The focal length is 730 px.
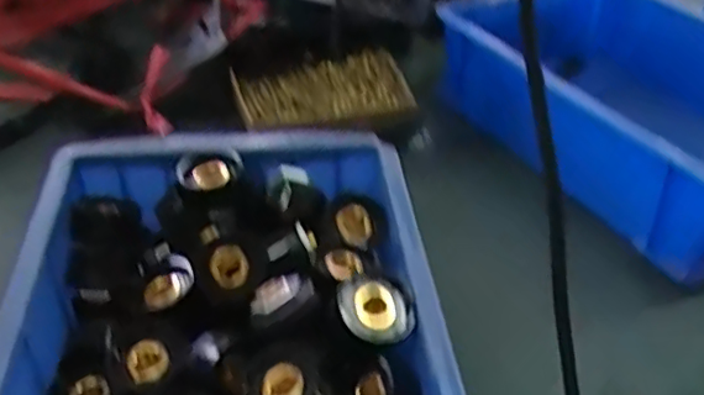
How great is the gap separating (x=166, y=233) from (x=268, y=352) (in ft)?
0.42

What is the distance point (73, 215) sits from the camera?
0.40 meters

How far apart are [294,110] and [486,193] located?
0.617 feet

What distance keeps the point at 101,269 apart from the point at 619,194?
1.077ft

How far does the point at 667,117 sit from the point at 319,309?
1.702 feet

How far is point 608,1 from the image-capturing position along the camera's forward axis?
2.279ft

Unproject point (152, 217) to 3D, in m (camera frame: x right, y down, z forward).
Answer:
(-0.118, 0.012, 0.429)

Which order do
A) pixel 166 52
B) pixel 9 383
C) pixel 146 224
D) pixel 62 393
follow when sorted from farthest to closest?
pixel 166 52
pixel 146 224
pixel 62 393
pixel 9 383

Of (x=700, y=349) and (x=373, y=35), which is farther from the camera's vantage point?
(x=373, y=35)

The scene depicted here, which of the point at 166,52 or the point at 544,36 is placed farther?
the point at 544,36

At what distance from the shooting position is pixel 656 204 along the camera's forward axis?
469mm

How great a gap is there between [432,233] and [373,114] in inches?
5.20

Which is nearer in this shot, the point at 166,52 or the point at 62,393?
the point at 62,393

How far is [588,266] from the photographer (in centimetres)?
50.4

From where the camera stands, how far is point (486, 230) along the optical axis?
0.65 metres

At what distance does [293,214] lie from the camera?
419mm

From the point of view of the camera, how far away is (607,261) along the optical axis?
50.2 cm

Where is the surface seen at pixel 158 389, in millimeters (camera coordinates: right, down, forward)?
(-90, 90, 341)

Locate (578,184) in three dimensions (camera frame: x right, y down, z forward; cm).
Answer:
(15.3, -0.9, 49.2)

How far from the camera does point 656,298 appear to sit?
496mm

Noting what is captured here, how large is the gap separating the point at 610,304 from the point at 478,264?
0.531 feet

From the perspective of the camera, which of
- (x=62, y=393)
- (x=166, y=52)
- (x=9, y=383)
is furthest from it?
(x=166, y=52)

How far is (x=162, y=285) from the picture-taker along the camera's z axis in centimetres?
39.2
